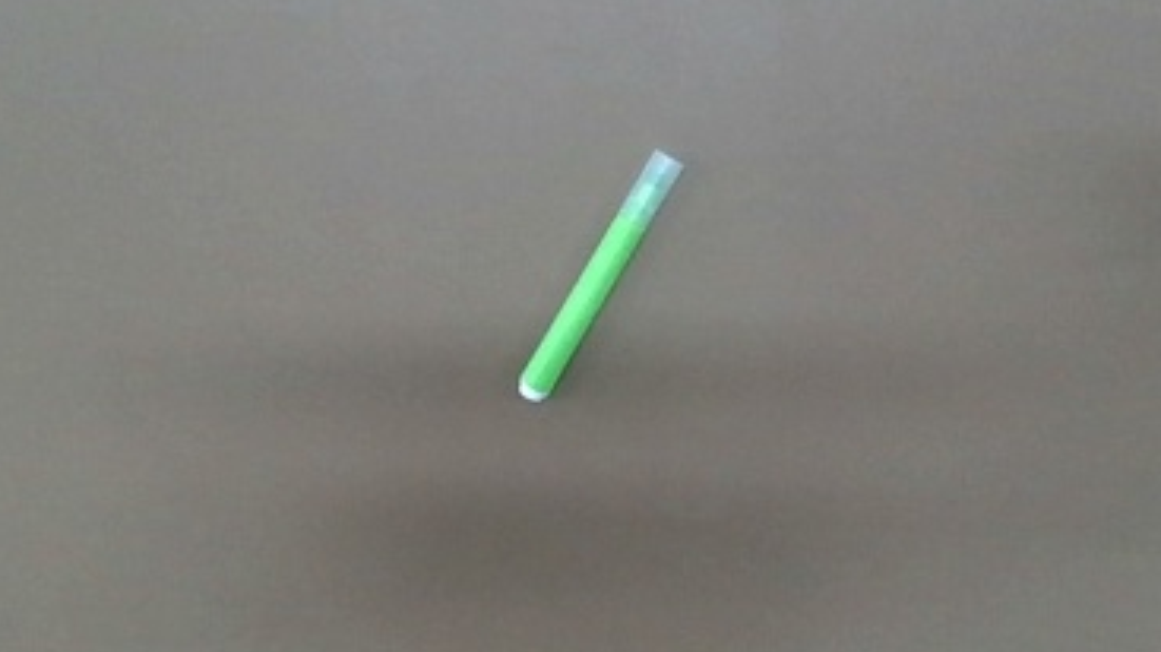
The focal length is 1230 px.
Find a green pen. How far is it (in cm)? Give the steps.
Position in the image: (631, 223)
Edge pixels: (528, 396), (669, 160)
Size in the image = √((669 - 528)² + (396 - 160)²) = 275 px
Physical size ≈ 13.1 cm
Depth = focal length · physical size / size in the image = 1230 · 13.1 / 275 = 58.6 cm
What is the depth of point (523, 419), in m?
0.60
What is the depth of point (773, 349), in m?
0.59
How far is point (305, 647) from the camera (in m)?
0.62
